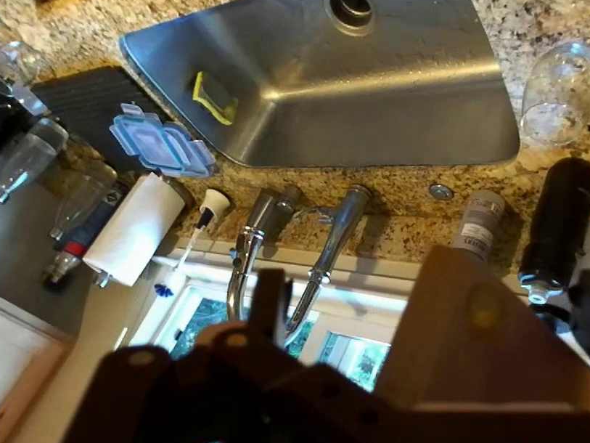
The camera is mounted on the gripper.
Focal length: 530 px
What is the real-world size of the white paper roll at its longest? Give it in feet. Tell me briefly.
Estimated 0.9 ft.
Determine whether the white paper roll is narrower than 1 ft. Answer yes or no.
yes
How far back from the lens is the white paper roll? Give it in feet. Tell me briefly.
Approximately 4.6 ft.
